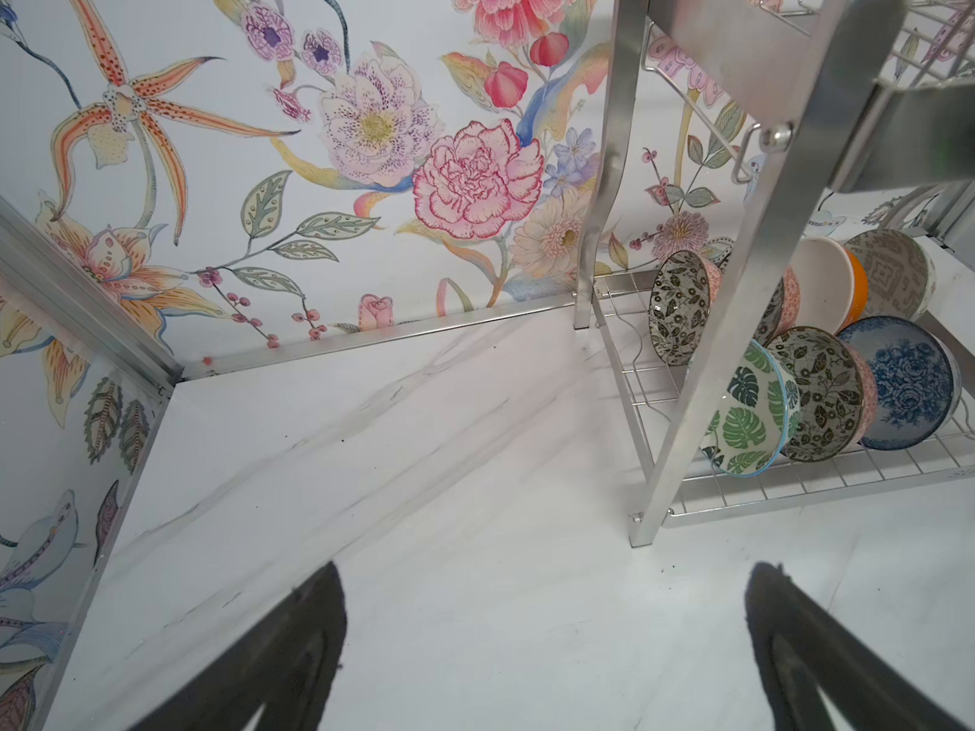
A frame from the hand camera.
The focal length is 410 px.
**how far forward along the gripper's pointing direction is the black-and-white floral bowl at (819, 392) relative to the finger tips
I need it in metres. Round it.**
0.25 m from the fingertips.

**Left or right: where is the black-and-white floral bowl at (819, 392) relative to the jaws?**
Right, I think.

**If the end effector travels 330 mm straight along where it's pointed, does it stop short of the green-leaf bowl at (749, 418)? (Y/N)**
N

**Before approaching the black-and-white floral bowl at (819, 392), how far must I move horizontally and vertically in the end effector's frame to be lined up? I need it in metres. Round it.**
Move 0.24 m to the right and 0.10 m down.

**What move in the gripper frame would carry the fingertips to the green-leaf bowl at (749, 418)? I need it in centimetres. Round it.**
Measured from the fingertips in gripper coordinates, the green-leaf bowl at (749, 418) lies 19 cm to the right, 13 cm down and 25 cm forward.

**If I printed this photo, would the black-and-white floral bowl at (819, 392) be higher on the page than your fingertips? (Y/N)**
Y.

